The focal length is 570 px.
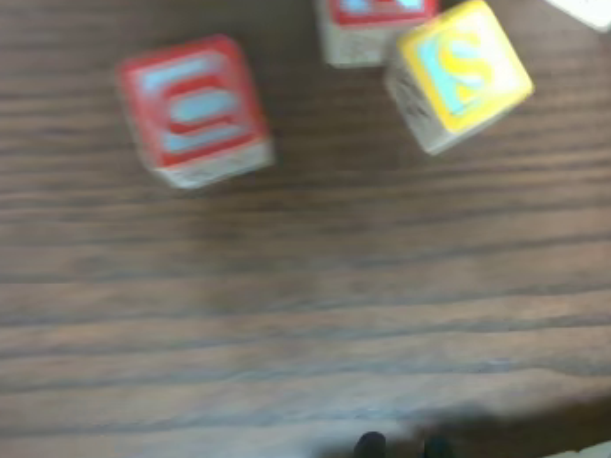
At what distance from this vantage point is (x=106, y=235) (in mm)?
186

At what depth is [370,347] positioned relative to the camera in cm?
18.4

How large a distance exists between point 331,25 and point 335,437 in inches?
4.93

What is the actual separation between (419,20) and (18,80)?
0.121 meters

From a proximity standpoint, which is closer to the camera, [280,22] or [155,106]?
[155,106]

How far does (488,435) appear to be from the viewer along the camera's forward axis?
18.1 centimetres

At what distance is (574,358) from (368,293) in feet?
0.248

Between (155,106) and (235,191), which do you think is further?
(235,191)

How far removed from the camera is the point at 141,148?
0.617 feet

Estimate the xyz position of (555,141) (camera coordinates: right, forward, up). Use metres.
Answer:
(0.087, 0.190, 0.031)

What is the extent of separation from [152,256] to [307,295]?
49mm

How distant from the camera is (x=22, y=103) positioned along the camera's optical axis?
18.9cm

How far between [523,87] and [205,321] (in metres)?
0.119

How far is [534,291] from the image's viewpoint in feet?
0.608

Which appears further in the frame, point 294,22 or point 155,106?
point 294,22

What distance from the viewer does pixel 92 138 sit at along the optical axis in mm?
188

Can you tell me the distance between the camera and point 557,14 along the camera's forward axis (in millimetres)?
193

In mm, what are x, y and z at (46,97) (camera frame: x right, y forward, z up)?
(-77, 189, 39)

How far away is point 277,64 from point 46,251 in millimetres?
91

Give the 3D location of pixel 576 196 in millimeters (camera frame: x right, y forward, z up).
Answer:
(94, 188, 12)

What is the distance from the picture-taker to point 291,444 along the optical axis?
18.1 cm
